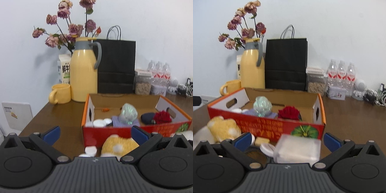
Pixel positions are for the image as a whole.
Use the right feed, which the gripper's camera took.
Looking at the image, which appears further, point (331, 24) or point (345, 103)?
point (331, 24)

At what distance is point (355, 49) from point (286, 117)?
2.177ft

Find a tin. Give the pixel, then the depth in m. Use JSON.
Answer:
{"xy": [336, 93], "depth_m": 0.579}

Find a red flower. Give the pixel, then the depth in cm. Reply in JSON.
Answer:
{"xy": [288, 113], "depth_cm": 26.6}

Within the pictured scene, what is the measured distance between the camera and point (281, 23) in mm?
649

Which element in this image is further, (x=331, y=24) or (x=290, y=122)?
(x=331, y=24)

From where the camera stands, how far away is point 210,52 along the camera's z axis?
85.0 centimetres

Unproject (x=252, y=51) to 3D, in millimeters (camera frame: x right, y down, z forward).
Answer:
(-186, -237, 517)

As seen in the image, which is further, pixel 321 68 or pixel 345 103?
pixel 321 68

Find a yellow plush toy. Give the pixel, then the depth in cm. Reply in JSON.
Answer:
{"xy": [223, 128], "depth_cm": 19.2}

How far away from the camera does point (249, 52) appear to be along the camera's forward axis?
1.692ft

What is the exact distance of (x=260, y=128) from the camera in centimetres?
23.8

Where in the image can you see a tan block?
[262, 141]

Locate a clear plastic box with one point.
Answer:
[298, 148]

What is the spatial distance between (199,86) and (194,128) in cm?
113.1

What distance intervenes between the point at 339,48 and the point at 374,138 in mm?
578

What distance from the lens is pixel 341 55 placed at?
63.1 cm

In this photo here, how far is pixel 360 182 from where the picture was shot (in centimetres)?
3.3

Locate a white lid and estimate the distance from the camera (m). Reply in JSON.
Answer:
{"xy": [266, 148], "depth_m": 0.198}

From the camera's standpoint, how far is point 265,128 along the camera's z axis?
0.771 ft

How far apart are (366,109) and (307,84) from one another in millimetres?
369

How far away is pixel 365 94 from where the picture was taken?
611mm

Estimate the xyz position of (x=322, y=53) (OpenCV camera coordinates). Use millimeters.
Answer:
(215, -282, 657)
